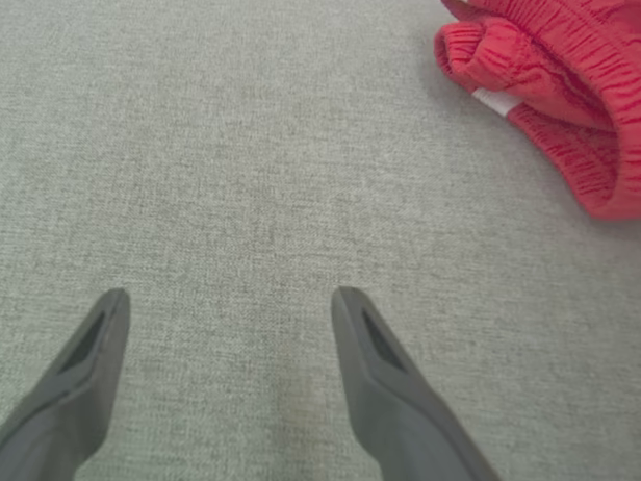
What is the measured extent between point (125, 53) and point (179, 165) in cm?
8.0

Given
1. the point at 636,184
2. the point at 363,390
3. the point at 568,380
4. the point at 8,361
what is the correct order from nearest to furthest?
the point at 363,390 → the point at 8,361 → the point at 568,380 → the point at 636,184

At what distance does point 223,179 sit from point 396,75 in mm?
107

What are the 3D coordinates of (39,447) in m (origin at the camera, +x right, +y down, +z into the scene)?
(-0.039, 0.029, 0.064)

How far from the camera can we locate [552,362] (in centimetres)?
16.2

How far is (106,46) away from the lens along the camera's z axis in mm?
227

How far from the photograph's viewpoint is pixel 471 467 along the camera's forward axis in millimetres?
68

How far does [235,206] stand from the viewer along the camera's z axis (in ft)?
0.572

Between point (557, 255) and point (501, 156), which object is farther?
point (501, 156)

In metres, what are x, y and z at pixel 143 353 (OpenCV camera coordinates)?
(-0.050, 0.032, 0.136)

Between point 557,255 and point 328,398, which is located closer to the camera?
point 328,398

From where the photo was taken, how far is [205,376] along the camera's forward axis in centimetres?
13.6

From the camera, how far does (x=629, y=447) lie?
0.151 m

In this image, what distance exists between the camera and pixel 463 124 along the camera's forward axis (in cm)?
22.7

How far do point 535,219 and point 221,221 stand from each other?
0.369ft

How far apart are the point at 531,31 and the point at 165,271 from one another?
0.550 feet

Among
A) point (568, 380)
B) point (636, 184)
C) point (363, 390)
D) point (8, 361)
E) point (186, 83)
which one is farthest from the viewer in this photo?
point (186, 83)

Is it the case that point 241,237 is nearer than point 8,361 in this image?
No

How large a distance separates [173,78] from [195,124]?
0.108ft

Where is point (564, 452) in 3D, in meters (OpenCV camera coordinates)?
(0.067, 0.058, 0.146)

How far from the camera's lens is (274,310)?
0.152 metres

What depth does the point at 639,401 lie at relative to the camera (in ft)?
0.527
